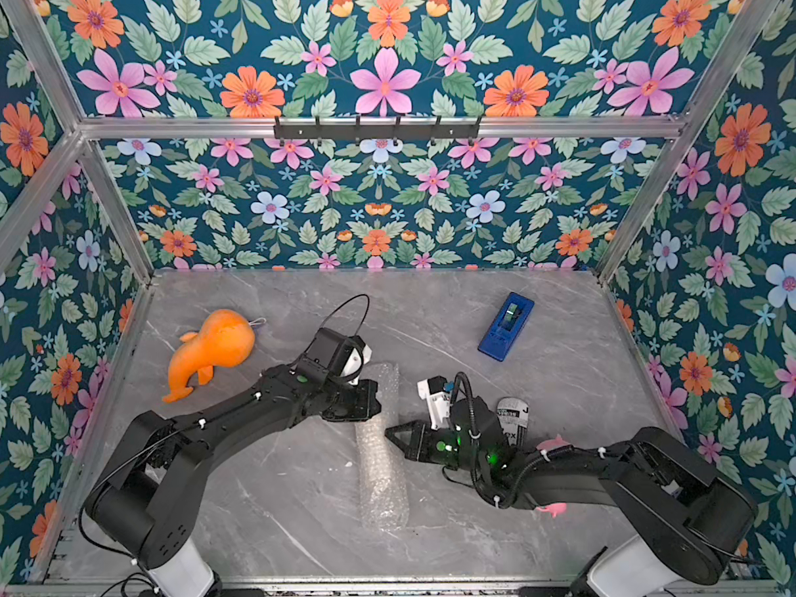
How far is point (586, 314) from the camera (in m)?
1.142
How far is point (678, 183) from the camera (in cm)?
100.3
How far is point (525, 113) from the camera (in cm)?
95.1
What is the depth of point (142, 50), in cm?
85.0
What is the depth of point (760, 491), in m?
0.814
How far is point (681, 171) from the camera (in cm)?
99.5
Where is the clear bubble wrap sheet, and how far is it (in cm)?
(384, 491), 81.4 cm
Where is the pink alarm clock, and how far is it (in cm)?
(554, 509), 84.9 cm
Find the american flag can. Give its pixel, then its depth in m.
(513, 412), 0.941 m
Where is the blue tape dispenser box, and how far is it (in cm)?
(496, 343), 102.5 cm
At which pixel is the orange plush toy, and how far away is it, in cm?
(225, 338), 99.9 cm
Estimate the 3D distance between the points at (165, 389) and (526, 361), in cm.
78.1
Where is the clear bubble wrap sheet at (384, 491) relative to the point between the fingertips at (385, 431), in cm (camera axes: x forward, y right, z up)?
-6.2, -0.7, -8.6
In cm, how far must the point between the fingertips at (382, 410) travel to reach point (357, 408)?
10.3
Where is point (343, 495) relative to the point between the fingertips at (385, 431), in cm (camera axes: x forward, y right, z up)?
0.1, -7.8, -11.7
